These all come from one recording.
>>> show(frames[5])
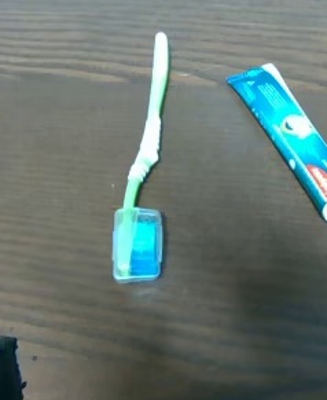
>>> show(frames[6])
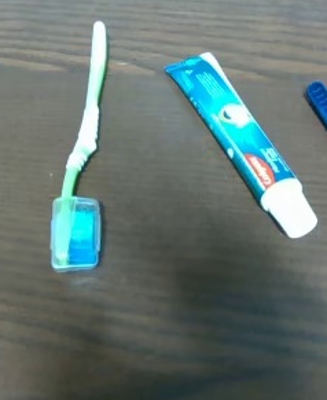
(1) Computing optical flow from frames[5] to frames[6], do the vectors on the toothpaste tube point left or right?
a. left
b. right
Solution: a
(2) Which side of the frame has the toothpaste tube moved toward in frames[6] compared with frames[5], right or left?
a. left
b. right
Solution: a
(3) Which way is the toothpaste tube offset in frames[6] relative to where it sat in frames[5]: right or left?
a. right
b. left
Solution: b
